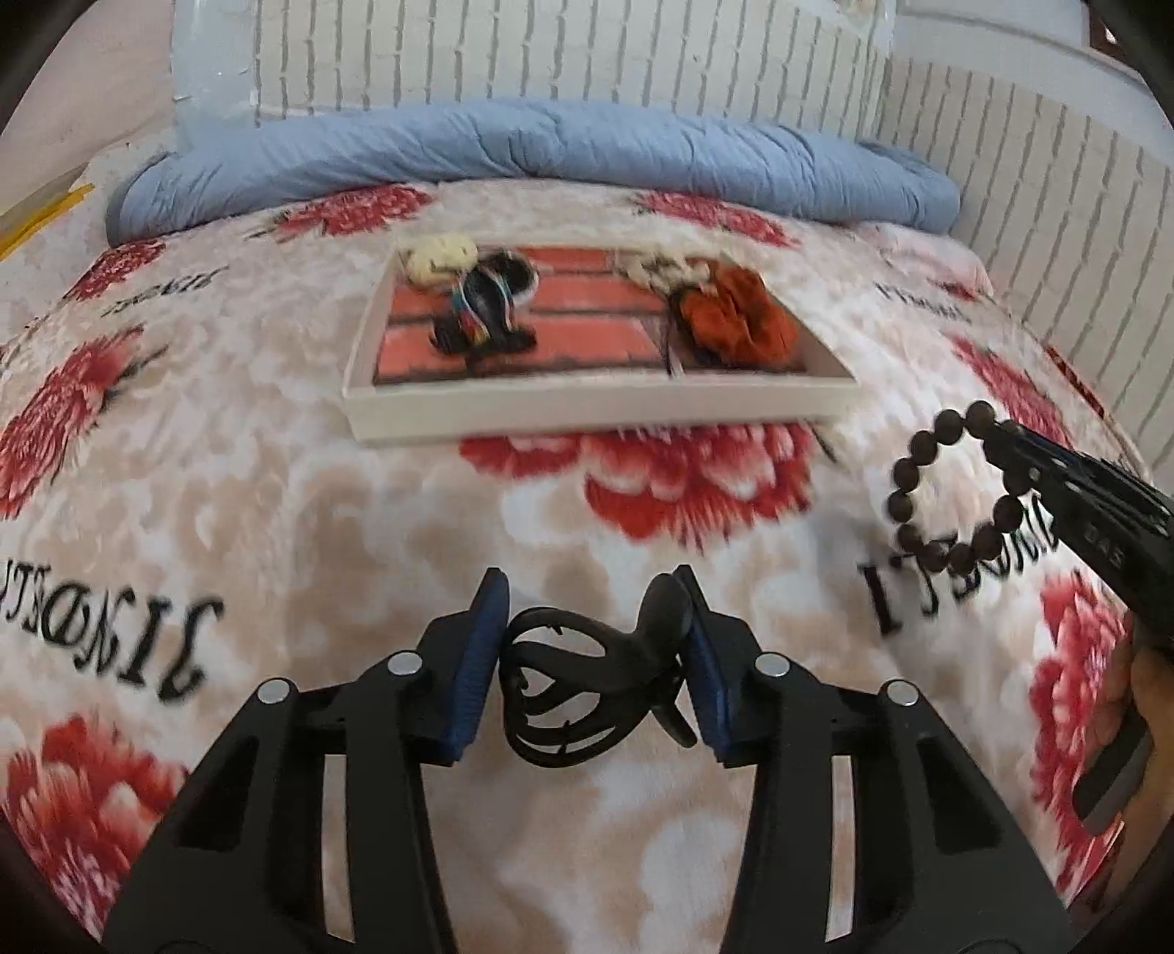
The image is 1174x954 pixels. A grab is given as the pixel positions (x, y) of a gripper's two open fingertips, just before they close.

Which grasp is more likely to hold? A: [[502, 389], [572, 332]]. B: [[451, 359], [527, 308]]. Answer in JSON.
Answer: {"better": "B", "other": "slips"}

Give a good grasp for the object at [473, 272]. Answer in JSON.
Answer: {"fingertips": [[414, 350], [542, 321]]}

